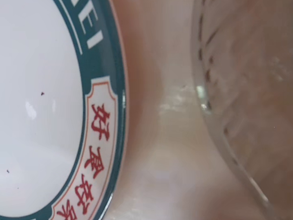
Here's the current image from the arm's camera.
Find the depth of the spot at <80, 161>.
Options: 36.3 centimetres | 20.7 centimetres | 11.8 centimetres | 6.8 centimetres
11.8 centimetres
Depth reading at the spot at <123, 4>?
Options: 7.5 centimetres | 11.1 centimetres | 16.3 centimetres
11.1 centimetres
Distance of the spot at <142, 114> from the lens?
Options: 11.5 centimetres | 8.1 centimetres | 4.0 centimetres | 5.7 centimetres
11.5 centimetres
Which object, the spot at <2, 178> or the spot at <204, 184>, has more distance to the camera?
Options: the spot at <2, 178> | the spot at <204, 184>
the spot at <2, 178>
distance from camera to the spot at <220, 214>?
Options: 5.0 centimetres | 3.4 centimetres | 11.0 centimetres | 7.4 centimetres
11.0 centimetres
What's the camera's distance to the spot at <141, 55>?
Options: 53.9 centimetres | 11.2 centimetres | 24.5 centimetres
11.2 centimetres
What's the as-the-crow-flies distance from the spot at <220, 214> to the spot at <141, 55>?
Options: 1.6 centimetres | 0.8 centimetres | 6.3 centimetres | 3.2 centimetres
6.3 centimetres
